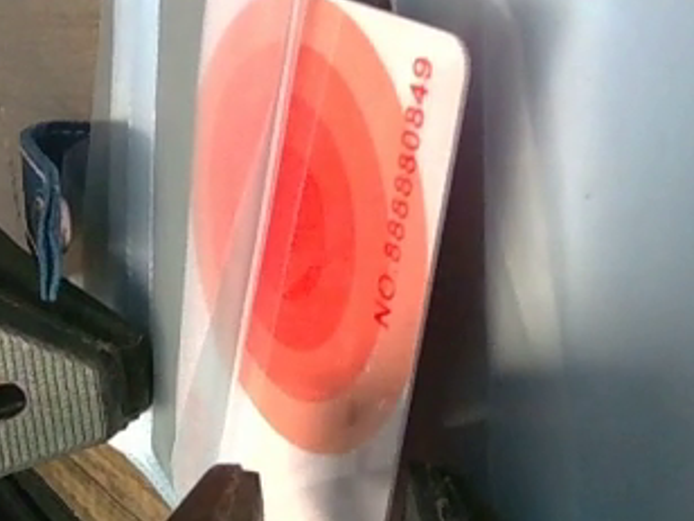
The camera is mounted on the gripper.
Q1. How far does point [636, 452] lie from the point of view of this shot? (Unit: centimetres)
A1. About 8.1 centimetres.

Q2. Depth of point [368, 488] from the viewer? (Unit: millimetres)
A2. That's 96 millimetres.

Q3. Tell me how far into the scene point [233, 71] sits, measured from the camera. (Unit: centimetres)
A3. Looks like 10.8 centimetres.

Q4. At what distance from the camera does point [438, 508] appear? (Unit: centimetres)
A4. Around 8.4 centimetres.

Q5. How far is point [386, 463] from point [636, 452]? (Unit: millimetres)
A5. Somewhere around 26 millimetres.

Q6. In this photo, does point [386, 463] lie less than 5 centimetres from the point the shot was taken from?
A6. No.

